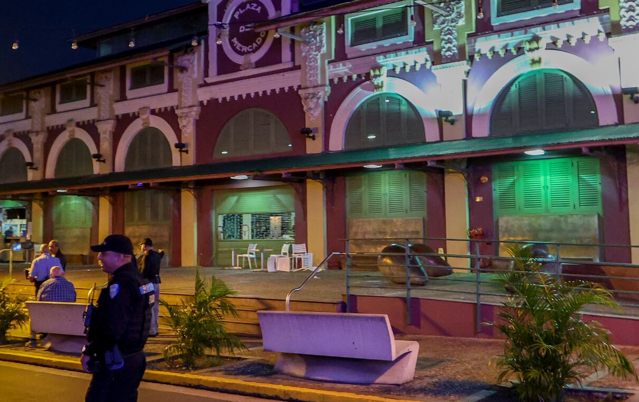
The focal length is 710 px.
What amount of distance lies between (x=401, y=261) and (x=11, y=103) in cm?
2124

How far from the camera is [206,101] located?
23567 mm

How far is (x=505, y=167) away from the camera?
17987 mm

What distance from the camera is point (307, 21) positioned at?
21228 millimetres

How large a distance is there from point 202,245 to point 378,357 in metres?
15.0

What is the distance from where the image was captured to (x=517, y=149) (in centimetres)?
1611

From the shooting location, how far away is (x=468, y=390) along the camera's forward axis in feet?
28.0

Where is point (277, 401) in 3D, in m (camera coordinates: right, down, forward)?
(-0.53, 2.47, 8.71)

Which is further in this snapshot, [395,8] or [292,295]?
[395,8]

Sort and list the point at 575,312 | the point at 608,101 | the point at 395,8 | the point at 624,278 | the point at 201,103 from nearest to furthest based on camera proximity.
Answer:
1. the point at 575,312
2. the point at 624,278
3. the point at 608,101
4. the point at 395,8
5. the point at 201,103

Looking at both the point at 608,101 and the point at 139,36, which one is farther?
the point at 139,36

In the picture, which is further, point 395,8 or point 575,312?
point 395,8

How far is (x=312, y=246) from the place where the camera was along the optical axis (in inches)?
820

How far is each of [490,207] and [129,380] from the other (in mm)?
14380

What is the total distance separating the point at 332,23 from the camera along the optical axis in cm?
2107

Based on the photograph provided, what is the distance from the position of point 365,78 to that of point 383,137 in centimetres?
183

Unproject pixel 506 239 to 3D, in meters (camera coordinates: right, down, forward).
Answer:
(4.69, 0.95, 18.27)

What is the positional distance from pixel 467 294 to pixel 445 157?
5289 millimetres

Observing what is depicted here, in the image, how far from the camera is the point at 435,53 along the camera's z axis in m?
19.3

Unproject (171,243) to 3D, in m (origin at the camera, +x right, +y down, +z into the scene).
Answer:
(-5.10, 1.43, 23.83)

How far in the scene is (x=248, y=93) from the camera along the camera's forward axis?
2263cm

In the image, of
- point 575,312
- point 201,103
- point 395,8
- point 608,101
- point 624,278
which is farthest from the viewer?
point 201,103

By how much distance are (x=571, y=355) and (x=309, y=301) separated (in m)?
5.11
